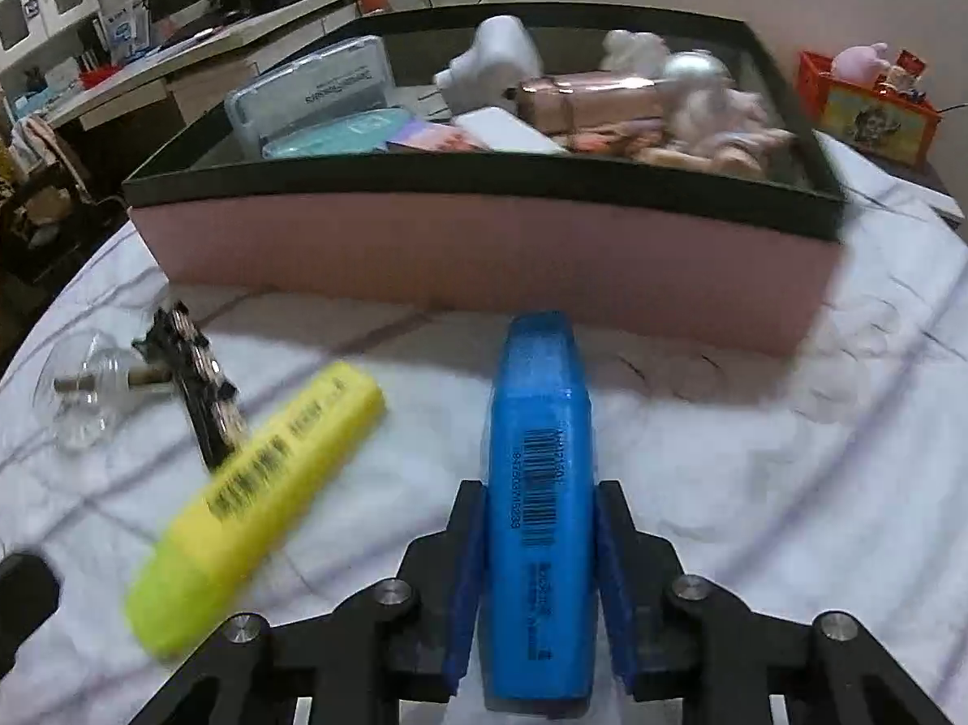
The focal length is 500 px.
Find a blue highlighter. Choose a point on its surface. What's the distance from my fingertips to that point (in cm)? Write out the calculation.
Where the fingertips would meet: at (540, 510), depth ≈ 12.9 cm
Blue highlighter: at (539, 602), depth ≈ 9.7 cm
Ahead = object depth - fingertip depth = 9.7 - 12.9 = -3.2 cm
Right of the fingertips ≈ -0.1 cm
Down from the fingertips ≈ 1.1 cm
Distance = √(ahead² + right² + down²) = √((-3.2)² + (-0.1)² + 1.1²) = 3.4 cm
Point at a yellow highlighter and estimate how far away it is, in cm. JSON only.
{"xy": [273, 477], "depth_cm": 11.8}
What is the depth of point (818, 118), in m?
0.86
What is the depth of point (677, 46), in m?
0.26
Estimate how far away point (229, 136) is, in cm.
21.0
